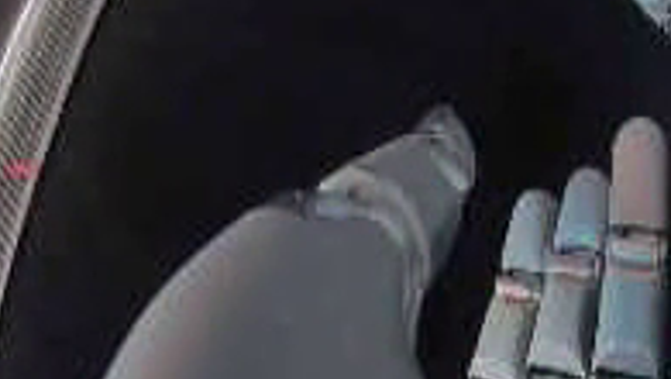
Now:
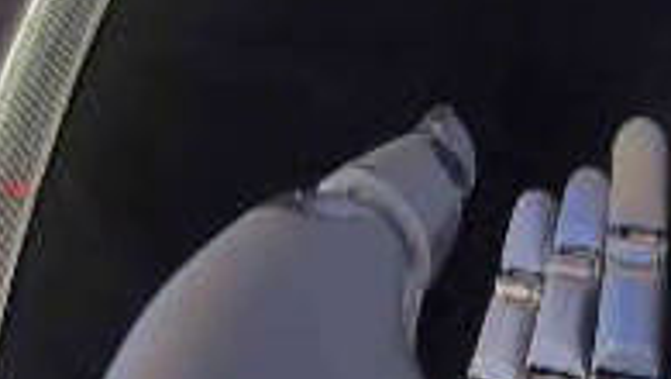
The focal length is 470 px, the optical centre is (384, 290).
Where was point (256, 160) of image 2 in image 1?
[257, 149]
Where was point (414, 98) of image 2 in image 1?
[414, 96]
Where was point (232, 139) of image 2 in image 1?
[234, 128]
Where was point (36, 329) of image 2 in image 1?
[35, 311]
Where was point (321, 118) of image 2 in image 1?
[323, 110]
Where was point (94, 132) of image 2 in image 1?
[96, 117]
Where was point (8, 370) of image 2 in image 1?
[7, 352]
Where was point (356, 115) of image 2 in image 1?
[357, 108]
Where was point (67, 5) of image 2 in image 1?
out of view
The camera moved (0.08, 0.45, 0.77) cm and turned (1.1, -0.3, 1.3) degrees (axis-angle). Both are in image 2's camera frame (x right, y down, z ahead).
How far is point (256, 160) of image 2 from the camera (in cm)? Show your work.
Same point in image 1: (257, 149)
Lens distortion: too large to triangulate
Depth: about 76.5 cm
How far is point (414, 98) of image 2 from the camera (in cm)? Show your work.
Same point in image 1: (414, 96)
Lens distortion: too large to triangulate
Depth: about 67.5 cm
